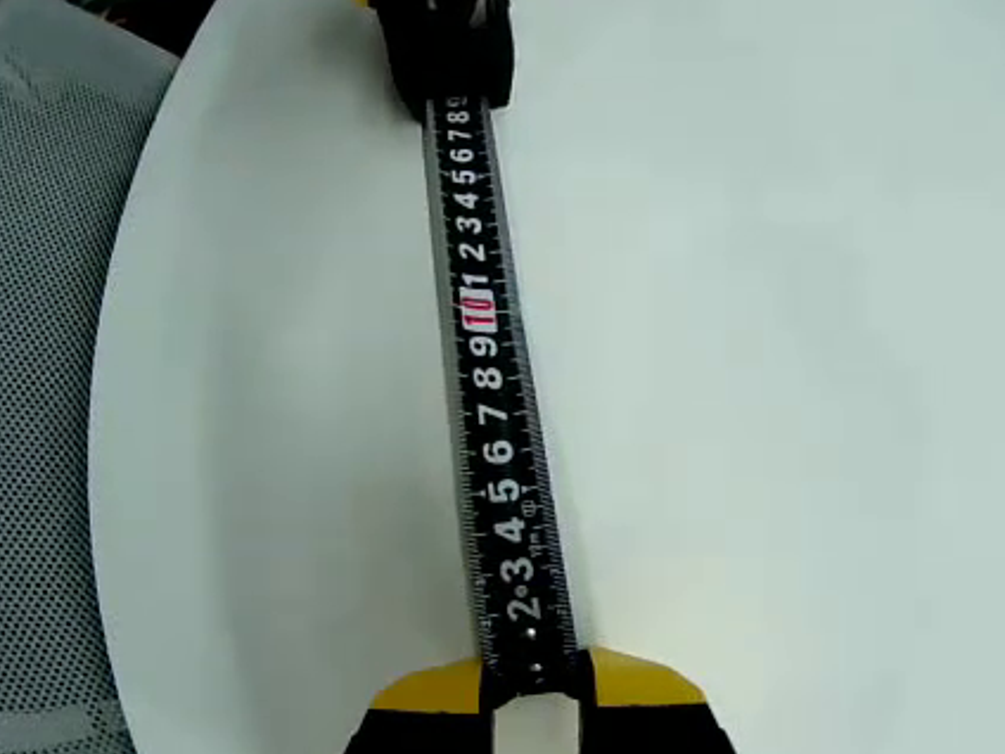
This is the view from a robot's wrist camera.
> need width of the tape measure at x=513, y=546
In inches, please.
approximately 0.9 in
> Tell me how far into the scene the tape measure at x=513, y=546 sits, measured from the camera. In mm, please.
approximately 119 mm
